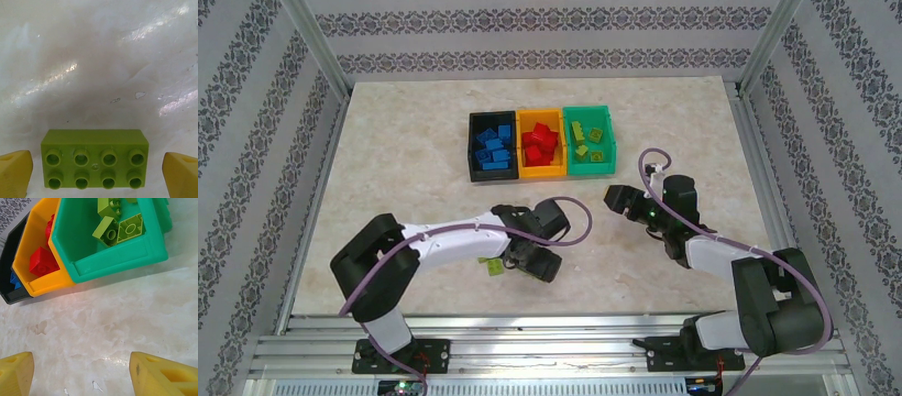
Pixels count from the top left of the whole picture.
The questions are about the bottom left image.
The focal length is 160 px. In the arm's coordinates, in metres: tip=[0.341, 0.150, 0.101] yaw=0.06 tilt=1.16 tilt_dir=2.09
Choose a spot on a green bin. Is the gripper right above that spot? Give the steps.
Green bin: at (122, 260)
Where the gripper would land: (151, 371)
Offset right in the image ≈ 0.010 m, after correcting for the viewing angle (in raw pixels, the point is left of the landing spot)
Offset up in the image ≈ 0.105 m
Image right, in the arm's axes = (cos(yaw), sin(yaw)) = (cos(0.06), sin(0.06)) = (0.998, 0.060)
Image up, in the arm's axes = (-sin(yaw), cos(yaw)) = (-0.060, 0.998)
Move = offset right × image right + offset up × image up = 0.010 × (0.998, 0.060) + 0.105 × (-0.060, 0.998) = (0.004, 0.105) m
New position = tip + move = (0.341, 0.150) + (0.004, 0.105) = (0.345, 0.255) m
Length of the move = √(0.004² + 0.105²) = 0.105 m
Lined up (within 0.02 m)? 0.105 ≥ 0.02, so no
